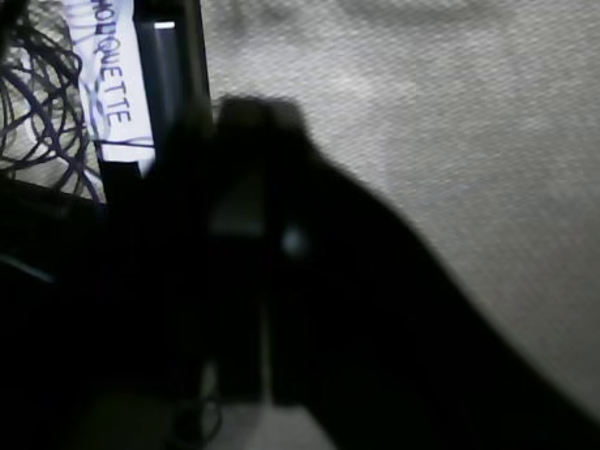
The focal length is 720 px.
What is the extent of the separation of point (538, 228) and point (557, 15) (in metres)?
0.228

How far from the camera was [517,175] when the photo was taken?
2.402 ft

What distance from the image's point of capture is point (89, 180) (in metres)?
0.697

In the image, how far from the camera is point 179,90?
652mm

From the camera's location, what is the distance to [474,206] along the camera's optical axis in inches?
29.60

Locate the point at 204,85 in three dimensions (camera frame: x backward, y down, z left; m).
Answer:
(-0.667, -0.132, 0.092)

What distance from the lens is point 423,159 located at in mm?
719

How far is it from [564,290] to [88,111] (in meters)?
0.542

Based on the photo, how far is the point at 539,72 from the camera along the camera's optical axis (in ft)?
2.206

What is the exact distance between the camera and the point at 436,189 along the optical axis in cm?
73.9

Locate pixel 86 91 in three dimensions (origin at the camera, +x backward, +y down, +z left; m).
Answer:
(-0.642, -0.123, 0.197)

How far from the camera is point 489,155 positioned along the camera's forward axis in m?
0.720

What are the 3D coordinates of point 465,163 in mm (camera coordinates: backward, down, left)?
(-723, -62, -162)

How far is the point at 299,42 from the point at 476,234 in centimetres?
28.3

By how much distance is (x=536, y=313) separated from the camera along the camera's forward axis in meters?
0.832
